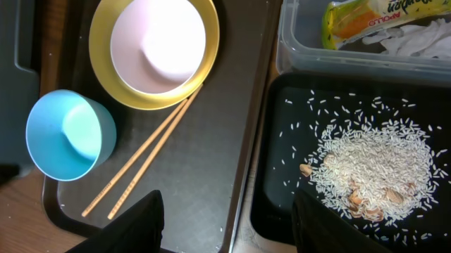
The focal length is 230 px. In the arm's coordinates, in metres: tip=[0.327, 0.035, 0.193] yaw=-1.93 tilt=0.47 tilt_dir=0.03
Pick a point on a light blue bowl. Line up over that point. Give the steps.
Light blue bowl: pixel (71, 126)
Going straight down, the gripper lands at: (254, 153)
Gap right in the picture: about -0.276 m
Gap up in the picture: about 0.033 m
Picture right, in the arm's axes = (cos(yaw), sin(yaw)) = (cos(-1.93), sin(-1.93)) = (-0.352, -0.936)
Picture up, in the arm's axes = (-sin(yaw), cos(yaw)) = (0.936, -0.352)
Move = gap right * picture right + gap up * picture up = -0.276 * (-0.352, -0.936) + 0.033 * (0.936, -0.352) = (0.128, 0.247) m
Target = tip + move = (0.327, 0.035) + (0.128, 0.247) = (0.455, 0.282) m
Distance to move = sqrt(0.128^2 + 0.247^2) = 0.278 m
Lined up before the move (within 0.02 m)? 0.278 >= 0.02, so no
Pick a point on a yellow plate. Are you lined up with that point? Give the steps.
Yellow plate: pixel (141, 101)
Going straight down, the gripper lands at: (254, 153)
Gap right in the picture: about -0.151 m
Gap up in the picture: about 0.068 m
Picture right, in the arm's axes = (cos(yaw), sin(yaw)) = (cos(-1.93), sin(-1.93)) = (-0.352, -0.936)
Picture up, in the arm's axes = (-sin(yaw), cos(yaw)) = (0.936, -0.352)
Move = gap right * picture right + gap up * picture up = -0.151 * (-0.352, -0.936) + 0.068 * (0.936, -0.352) = (0.117, 0.117) m
Target = tip + move = (0.327, 0.035) + (0.117, 0.117) = (0.444, 0.152) m
Distance to move = sqrt(0.117^2 + 0.117^2) = 0.165 m
Lined up (within 0.02 m)? 0.165 >= 0.02, so no
